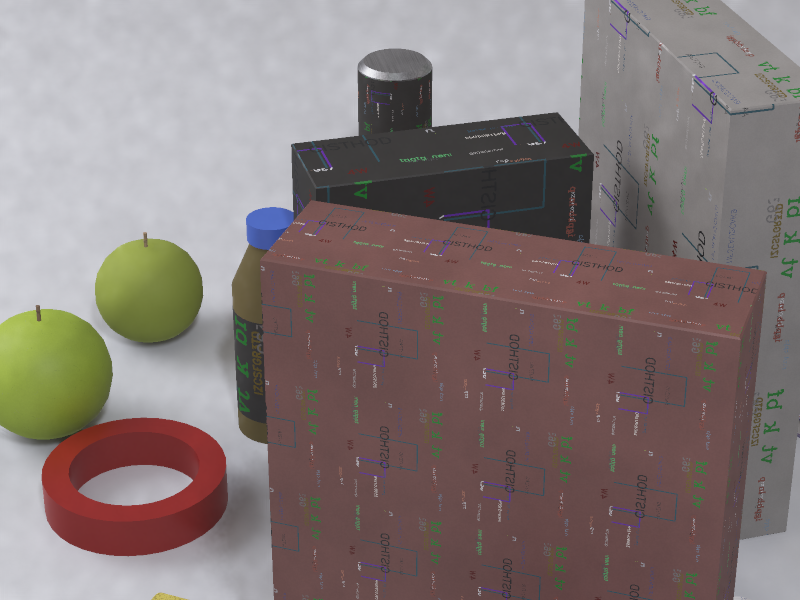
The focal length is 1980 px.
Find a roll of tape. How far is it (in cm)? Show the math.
Location: (141, 520)
Endpoints: (44, 496), (226, 476)
Size in pixels = sqrt((226 - 44)**2 + (496 - 476)**2) = 183 px
Actual size ~ 10.4 cm
Distance from the camera = focal length * actual size / size in pixels = 1980 * 10.4 / 183 = 112.5 cm
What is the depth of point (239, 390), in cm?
121.6
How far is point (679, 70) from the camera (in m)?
1.048
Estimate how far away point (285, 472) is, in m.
0.876
